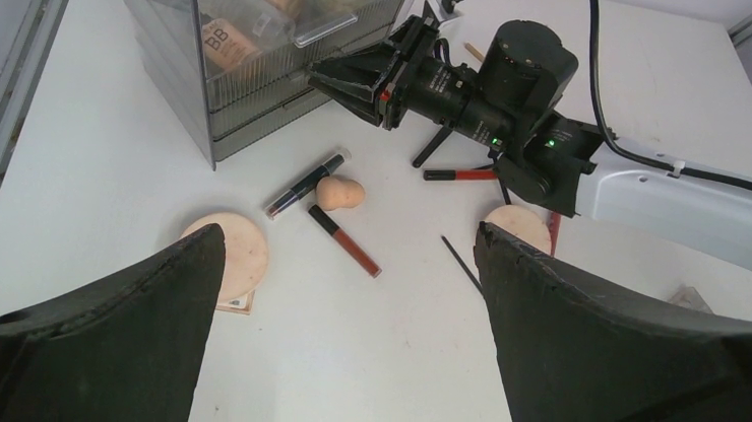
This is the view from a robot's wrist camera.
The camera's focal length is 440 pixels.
How much reach is still needed along the approach axis to get level with the green light at pixel (550, 143)? Answer: 16.8 centimeters
In the left-right direction, how far is the green light at pixel (550, 143) from the fingers? Answer: right: 16.3 centimeters
